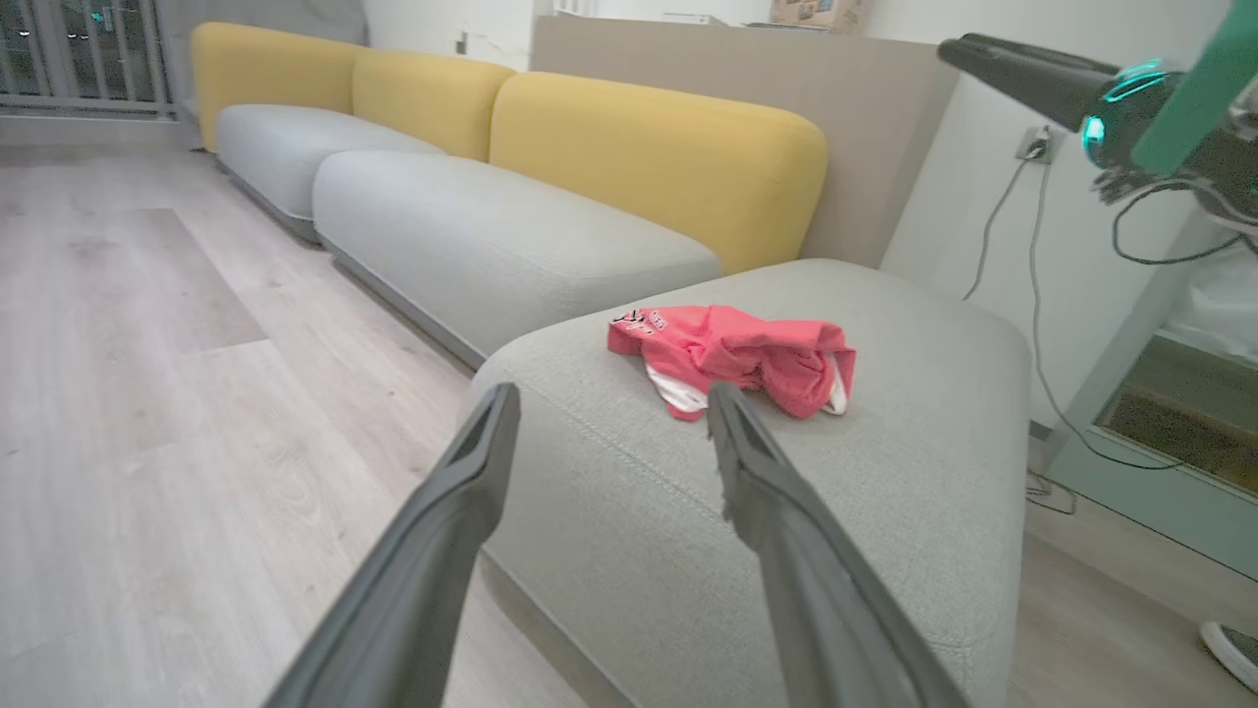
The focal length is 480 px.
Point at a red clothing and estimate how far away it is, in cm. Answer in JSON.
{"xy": [705, 345], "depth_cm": 44.8}
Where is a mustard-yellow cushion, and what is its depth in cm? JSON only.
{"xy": [705, 163], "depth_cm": 121.4}
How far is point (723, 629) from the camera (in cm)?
36.0
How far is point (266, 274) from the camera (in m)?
1.35
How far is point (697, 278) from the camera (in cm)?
108.1
